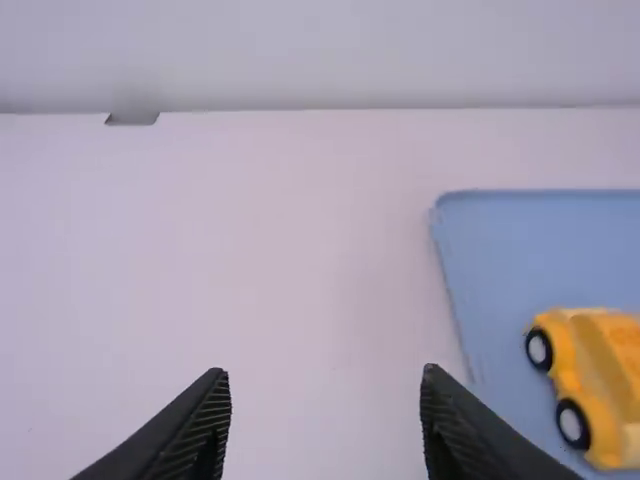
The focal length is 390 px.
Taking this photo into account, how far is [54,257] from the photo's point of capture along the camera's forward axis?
1.145 feet

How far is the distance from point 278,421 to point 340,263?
13.9 cm

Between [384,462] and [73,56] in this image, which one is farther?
[73,56]

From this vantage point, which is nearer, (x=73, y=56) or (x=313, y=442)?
(x=313, y=442)

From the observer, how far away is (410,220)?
0.374 m

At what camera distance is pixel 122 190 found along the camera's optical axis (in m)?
0.410

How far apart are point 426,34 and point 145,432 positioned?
0.504 metres

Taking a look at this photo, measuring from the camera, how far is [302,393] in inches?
10.52

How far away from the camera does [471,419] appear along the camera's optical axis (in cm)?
6.5

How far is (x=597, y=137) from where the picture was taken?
1.514 ft

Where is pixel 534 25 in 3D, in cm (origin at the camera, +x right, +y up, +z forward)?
(24.5, 25.2, 44.6)

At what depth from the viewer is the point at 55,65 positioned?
493mm

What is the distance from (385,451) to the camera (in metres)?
0.243

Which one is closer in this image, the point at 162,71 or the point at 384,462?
the point at 384,462

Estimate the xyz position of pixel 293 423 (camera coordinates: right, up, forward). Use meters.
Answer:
(-0.018, -0.116, 0.254)

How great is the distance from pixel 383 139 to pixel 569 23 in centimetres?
24.7

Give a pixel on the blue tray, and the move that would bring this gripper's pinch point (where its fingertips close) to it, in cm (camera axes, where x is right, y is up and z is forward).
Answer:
[499, 240], offset (15.9, 3.9, 25.6)

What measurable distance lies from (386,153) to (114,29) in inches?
13.92

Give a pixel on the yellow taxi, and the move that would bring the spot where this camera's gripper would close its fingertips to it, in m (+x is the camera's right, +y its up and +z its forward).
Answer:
(590, 385), offset (0.159, -0.049, 0.135)
